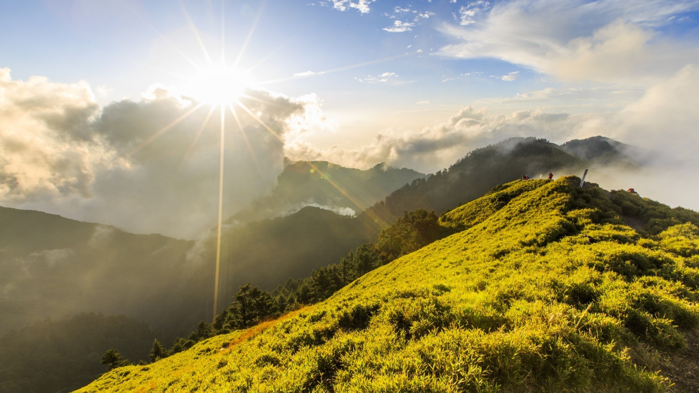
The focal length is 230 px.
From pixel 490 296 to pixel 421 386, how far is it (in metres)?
5.93

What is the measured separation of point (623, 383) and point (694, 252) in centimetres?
1503

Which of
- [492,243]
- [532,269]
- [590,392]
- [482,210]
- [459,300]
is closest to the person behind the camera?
[590,392]

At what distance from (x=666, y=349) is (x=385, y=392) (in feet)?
25.7

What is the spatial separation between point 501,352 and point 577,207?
25.8 metres

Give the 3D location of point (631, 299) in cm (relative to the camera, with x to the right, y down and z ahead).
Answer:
(918, 336, 755)

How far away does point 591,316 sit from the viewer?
657 centimetres

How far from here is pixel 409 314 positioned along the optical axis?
8523mm

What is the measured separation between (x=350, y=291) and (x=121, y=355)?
272ft

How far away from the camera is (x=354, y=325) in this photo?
401 inches

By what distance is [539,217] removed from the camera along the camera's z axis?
22.9 metres

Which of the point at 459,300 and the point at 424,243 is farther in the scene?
the point at 424,243

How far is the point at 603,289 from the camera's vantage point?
333 inches

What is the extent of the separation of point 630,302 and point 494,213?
31.7m

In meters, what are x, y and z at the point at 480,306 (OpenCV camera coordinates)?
(4.53, 3.82, 8.02)

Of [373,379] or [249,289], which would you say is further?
[249,289]

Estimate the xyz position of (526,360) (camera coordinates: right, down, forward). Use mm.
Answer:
(4045, 3753, 5305)

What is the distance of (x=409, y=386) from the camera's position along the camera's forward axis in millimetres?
4750

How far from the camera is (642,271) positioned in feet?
33.0

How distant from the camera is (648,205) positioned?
79.9 ft

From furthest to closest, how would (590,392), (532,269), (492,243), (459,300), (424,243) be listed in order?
(424,243), (492,243), (532,269), (459,300), (590,392)

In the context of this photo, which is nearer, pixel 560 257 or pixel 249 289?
pixel 560 257

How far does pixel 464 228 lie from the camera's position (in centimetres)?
3941
